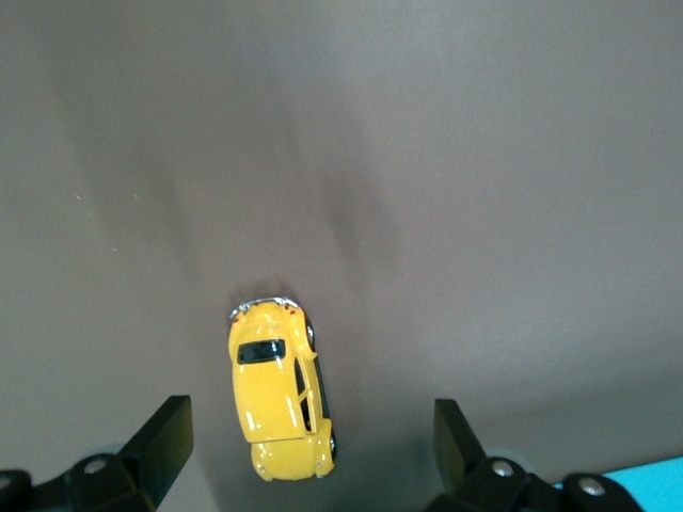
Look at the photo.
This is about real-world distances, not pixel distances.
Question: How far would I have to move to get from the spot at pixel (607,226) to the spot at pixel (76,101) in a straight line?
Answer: It's about 30.7 centimeters.

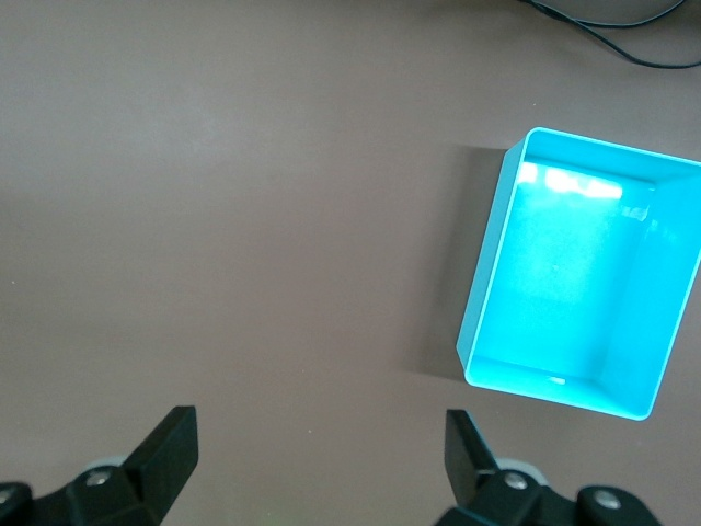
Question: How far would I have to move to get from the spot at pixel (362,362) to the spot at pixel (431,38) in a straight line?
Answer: It's about 46.8 centimeters.

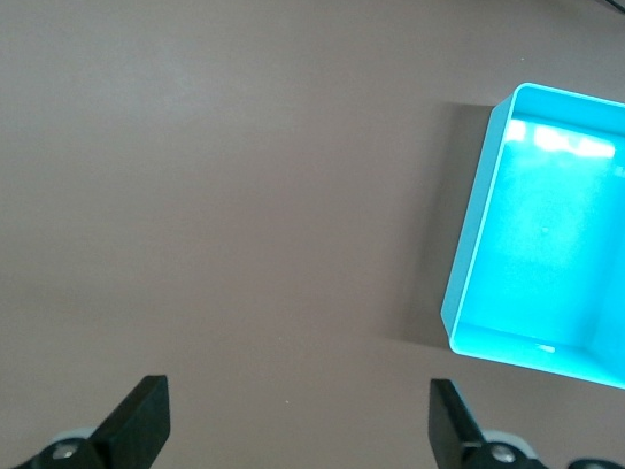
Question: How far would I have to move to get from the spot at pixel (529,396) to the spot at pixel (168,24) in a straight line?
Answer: It's about 72.3 centimeters.

